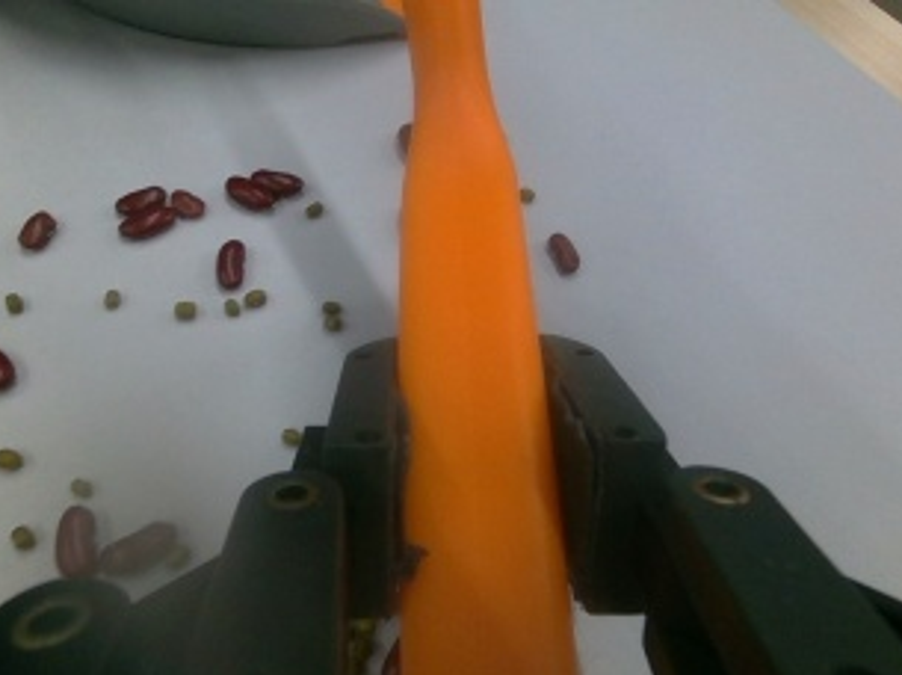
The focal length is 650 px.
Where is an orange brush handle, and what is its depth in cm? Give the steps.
Position in the image: (468, 368)
Edges: (398, 357), (543, 353)
Span in the image = sqrt((543 - 398)^2 + (357 - 353)^2) = 145 px
Real span: about 2.0 cm
Distance = focal length * real span / span in the image = 650 * 2.0 / 145 = 9.0 cm
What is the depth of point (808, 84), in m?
0.26
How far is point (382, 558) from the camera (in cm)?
7.6
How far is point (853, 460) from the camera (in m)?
0.17
